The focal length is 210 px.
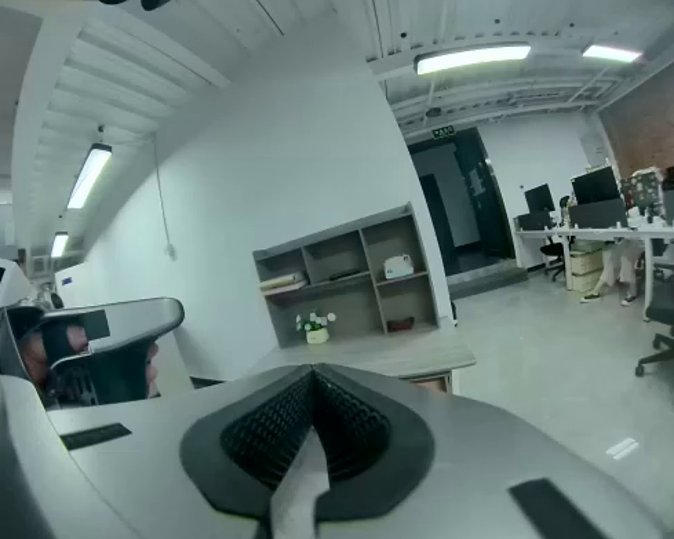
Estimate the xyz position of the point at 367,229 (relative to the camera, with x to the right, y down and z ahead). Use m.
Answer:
(0.155, -0.202, 1.041)

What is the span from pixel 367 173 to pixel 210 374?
1938 mm

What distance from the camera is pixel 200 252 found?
4.400 feet

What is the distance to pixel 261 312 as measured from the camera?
126.6 cm

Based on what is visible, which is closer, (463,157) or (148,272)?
(148,272)

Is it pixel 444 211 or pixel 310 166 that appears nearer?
pixel 310 166

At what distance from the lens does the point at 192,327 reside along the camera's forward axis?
57.88 inches

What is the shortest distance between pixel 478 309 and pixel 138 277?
3.972 m

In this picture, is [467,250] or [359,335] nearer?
[359,335]

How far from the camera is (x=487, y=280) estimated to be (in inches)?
115.68

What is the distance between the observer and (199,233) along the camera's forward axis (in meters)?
1.325

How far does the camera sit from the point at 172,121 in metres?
1.287

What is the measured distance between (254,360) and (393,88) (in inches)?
117.59

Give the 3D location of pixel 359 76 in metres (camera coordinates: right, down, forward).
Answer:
(0.151, -1.098, 0.923)

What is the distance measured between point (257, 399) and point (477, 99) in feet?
12.834

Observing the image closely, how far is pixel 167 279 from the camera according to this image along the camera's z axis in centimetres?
148.4

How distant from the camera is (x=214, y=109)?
1.169 meters

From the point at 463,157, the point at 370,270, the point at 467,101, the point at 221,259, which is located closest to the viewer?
the point at 370,270

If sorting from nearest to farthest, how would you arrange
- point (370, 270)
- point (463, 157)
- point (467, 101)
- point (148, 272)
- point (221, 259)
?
point (370, 270), point (221, 259), point (148, 272), point (467, 101), point (463, 157)

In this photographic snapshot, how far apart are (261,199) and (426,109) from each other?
2.362 m

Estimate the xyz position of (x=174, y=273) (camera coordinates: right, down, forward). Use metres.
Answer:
(-1.363, 0.047, 1.451)

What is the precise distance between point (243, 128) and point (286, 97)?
1.163 feet

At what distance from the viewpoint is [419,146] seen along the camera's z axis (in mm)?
3316
